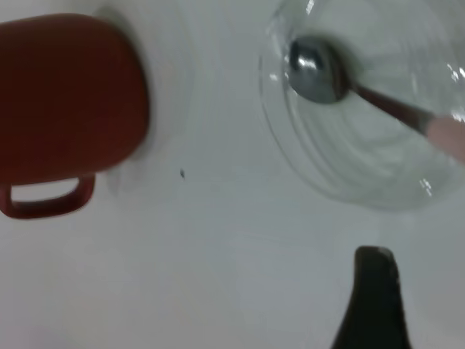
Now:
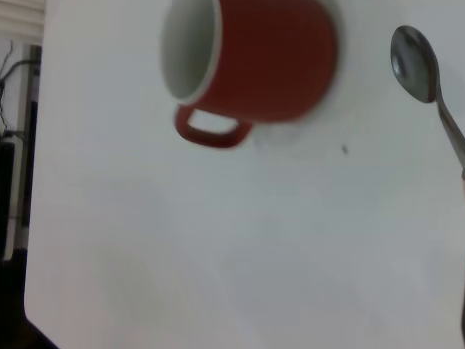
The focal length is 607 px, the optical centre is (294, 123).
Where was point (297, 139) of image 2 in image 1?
[144, 175]
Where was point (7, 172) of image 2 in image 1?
out of view
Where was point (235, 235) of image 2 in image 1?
[129, 294]
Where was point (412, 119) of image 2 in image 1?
[226, 122]
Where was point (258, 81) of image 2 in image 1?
[51, 135]
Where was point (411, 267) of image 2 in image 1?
[276, 281]
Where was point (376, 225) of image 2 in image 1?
[235, 246]
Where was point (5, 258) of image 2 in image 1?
out of view
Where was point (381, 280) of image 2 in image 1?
[257, 303]
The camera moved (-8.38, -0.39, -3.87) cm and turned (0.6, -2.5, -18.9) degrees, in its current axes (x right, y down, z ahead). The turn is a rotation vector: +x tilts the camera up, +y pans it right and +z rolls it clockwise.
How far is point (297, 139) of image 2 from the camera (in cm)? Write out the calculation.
Match in image 1: (144, 175)
Lens distortion: small
Corrected for the turn = (144, 175) rotated by (-0.6, 2.5, 18.9) degrees = (162, 134)
Shift in x = 162 - 297 = -135 px
Pixels from centre = 162 - 294 = -132 px
Depth = (focal length * move right - pixels from centre * move ahead) / shift = (607 * (-8.38) - (-132) * (-3.87)) / (-135) = (-5086.66 - 510.84) / (-135) = -5597.5 / (-135) = 41.5 cm
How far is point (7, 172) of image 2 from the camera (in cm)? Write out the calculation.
Match in image 1: out of view, so can't triangulate
Depth ≈ 126.1 cm
